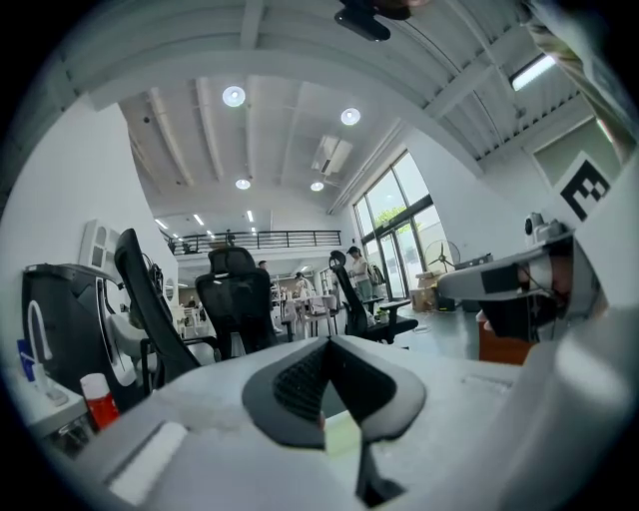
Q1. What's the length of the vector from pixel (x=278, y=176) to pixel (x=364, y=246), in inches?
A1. 183.8

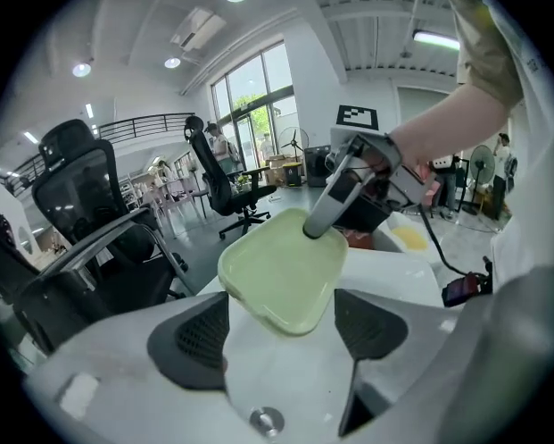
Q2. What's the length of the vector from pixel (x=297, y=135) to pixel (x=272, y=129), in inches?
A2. 35.1

